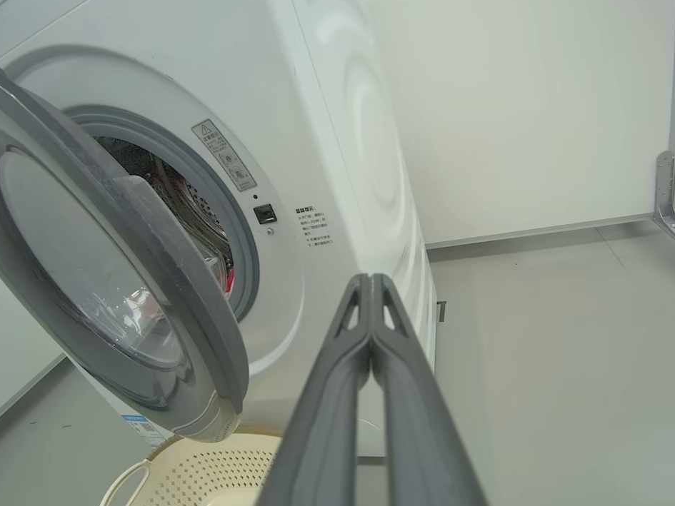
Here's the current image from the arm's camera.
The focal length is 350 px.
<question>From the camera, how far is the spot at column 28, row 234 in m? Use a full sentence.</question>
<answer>From the viewpoint of this photo, the spot at column 28, row 234 is 0.456 m away.</answer>
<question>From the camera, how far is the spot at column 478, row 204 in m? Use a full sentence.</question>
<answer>From the viewpoint of this photo, the spot at column 478, row 204 is 0.893 m away.</answer>
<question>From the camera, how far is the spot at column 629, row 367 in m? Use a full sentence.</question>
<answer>From the viewpoint of this photo, the spot at column 629, row 367 is 0.559 m away.</answer>
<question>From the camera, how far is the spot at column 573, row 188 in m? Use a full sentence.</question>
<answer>From the viewpoint of this photo, the spot at column 573, row 188 is 0.807 m away.</answer>
